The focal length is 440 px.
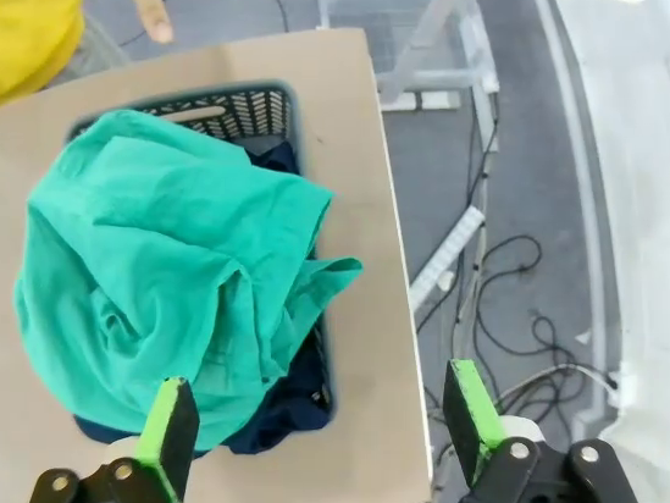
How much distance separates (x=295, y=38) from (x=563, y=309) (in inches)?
52.18

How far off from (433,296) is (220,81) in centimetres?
105.8

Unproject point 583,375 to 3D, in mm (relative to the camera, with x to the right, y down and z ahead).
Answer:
(908, 445, 1403)

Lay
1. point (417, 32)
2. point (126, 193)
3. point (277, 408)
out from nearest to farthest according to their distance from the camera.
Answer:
1. point (126, 193)
2. point (277, 408)
3. point (417, 32)

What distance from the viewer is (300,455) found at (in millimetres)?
477

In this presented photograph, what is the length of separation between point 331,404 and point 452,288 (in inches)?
42.85

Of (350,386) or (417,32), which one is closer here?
(350,386)

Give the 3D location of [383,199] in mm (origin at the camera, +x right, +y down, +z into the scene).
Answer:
(55, -58, 495)

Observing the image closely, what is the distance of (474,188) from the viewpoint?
140.7 cm

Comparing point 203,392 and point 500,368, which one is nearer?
point 203,392

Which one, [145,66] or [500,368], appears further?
[500,368]

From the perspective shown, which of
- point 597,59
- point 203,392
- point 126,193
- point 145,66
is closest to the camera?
point 126,193

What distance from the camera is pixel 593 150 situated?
1.395 metres

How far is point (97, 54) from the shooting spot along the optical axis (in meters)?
0.693

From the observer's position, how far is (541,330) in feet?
4.591

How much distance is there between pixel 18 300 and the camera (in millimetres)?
272

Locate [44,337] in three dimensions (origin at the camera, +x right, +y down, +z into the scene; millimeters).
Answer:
(-205, 58, 262)

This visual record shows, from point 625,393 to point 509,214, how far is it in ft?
2.517

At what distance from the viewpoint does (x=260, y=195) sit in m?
0.258

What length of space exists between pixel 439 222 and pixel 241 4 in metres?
1.033

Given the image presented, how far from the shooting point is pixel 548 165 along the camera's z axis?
4.691 ft

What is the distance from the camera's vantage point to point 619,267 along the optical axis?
1332 mm

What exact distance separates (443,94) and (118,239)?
1.367 meters
